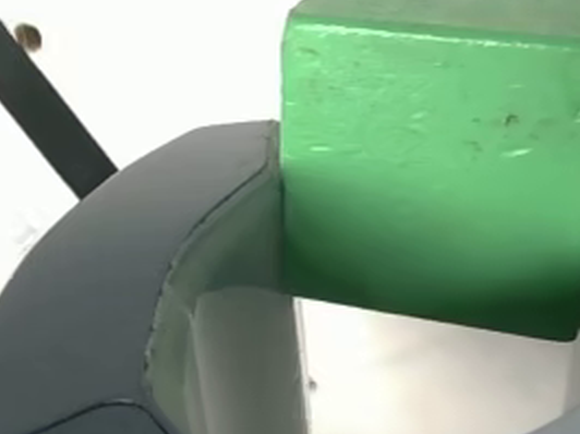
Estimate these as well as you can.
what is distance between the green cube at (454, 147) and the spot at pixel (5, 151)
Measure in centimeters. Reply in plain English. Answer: As the crow flies, the green cube at (454, 147) to the spot at pixel (5, 151) is 20.5 centimeters.
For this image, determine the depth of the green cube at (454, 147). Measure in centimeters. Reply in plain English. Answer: From the viewpoint of this photo, the green cube at (454, 147) is 9.6 centimeters away.
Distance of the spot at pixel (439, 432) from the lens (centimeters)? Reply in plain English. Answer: The spot at pixel (439, 432) sits 27.2 centimeters from the camera.
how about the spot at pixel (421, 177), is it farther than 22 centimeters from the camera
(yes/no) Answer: no
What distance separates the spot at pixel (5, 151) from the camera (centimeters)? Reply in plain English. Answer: The z-distance from the camera to the spot at pixel (5, 151) is 27.0 centimeters.
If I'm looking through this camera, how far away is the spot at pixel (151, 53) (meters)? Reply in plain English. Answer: Relative to the camera, the spot at pixel (151, 53) sits at a depth of 0.238 meters.
